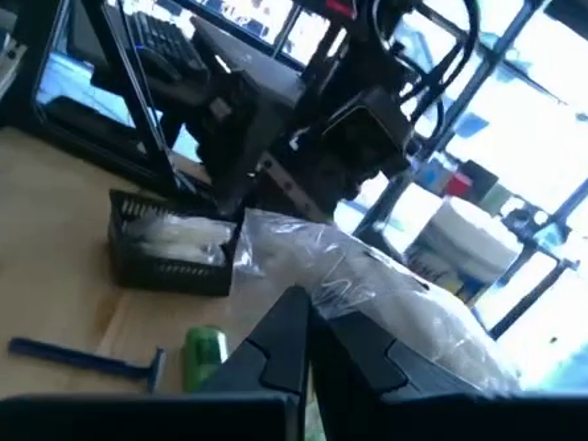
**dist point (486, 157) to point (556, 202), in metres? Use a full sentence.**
Measured in 3D, the distance from point (486, 157) to point (556, 202) is 0.81 meters.

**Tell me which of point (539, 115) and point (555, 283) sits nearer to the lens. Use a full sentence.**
Between point (539, 115) and point (555, 283), the one more in the foreground is point (555, 283).

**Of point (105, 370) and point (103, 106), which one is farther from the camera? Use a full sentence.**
In this photo, of point (103, 106) and point (105, 370), the more distant one is point (103, 106).

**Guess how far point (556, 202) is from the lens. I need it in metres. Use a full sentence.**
Point (556, 202) has a depth from the camera of 3.90 meters.

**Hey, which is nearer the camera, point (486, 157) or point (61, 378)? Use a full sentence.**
Out of point (486, 157) and point (61, 378), closest to the camera is point (61, 378).

